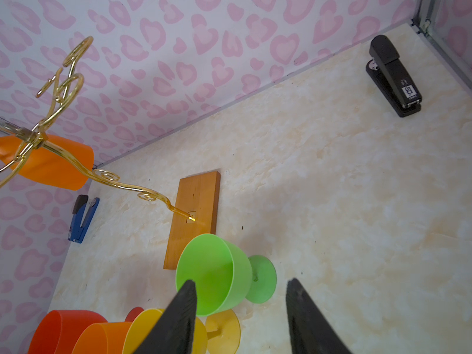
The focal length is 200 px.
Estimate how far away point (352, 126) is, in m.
0.396
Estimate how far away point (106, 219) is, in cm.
66.1
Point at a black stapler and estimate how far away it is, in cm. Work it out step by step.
Pixel: (391, 76)
Edges: (371, 41), (411, 114)
Span in the image = sqrt((411 - 371)**2 + (114 - 41)**2) = 83 px
Actual span ~ 15.1 cm
Distance = focal length * actual span / span in the image = 200 * 15.1 / 83 = 36.4 cm
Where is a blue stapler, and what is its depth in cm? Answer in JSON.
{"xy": [78, 230], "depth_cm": 67.2}
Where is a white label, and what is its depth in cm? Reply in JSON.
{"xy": [408, 90], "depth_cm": 33.6}
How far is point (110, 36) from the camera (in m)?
0.473
